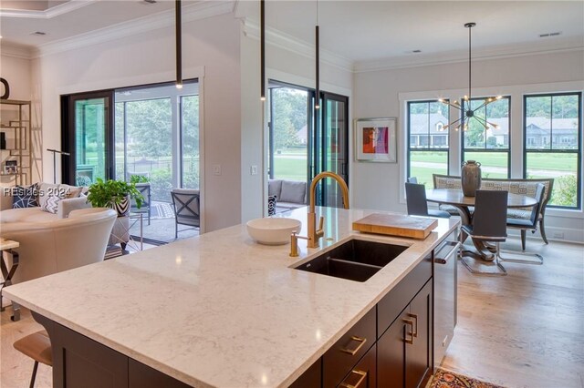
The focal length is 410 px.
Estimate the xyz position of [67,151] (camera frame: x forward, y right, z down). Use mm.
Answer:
(6688, -3688, -699)

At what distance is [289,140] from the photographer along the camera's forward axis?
9031mm

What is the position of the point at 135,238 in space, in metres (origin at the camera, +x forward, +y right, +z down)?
(6.50, -2.51, 0.71)

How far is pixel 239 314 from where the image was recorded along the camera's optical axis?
124cm

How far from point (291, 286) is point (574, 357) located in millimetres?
2474

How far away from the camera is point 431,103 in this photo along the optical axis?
7.07 m

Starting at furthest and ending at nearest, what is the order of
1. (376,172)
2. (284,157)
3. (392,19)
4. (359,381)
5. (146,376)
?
(284,157) > (376,172) > (392,19) > (359,381) > (146,376)

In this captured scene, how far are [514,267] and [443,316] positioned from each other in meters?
2.96

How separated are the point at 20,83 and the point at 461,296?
7547 mm

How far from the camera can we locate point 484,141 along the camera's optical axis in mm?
6676

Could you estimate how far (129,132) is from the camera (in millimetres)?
9461

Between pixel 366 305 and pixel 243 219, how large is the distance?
3390mm

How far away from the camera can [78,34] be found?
5938mm

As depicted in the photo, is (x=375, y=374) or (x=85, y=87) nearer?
(x=375, y=374)

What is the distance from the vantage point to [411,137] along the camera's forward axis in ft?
23.9

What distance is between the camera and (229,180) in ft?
15.3

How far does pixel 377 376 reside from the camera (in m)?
1.54

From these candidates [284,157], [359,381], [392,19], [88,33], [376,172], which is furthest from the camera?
[284,157]

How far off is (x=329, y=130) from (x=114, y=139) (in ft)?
11.2

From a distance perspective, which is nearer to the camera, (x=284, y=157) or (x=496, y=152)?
(x=496, y=152)

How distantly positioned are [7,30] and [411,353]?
6.72m

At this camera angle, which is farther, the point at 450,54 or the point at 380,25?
the point at 450,54

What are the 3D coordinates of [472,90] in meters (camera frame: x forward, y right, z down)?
(6.59, 2.93, -1.68)
